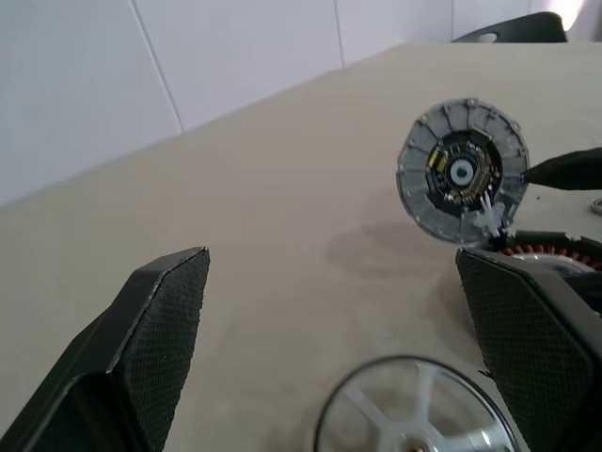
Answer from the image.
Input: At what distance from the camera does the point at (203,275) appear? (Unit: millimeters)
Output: 99 millimeters or so.
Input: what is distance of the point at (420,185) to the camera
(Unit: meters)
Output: 0.202 meters from the camera.
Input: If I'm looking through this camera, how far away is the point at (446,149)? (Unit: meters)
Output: Around 0.193 meters.
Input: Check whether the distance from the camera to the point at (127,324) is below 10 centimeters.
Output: Yes
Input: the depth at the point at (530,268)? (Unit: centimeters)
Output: Looks like 7.7 centimeters.
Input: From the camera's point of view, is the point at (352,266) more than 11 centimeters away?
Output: Yes
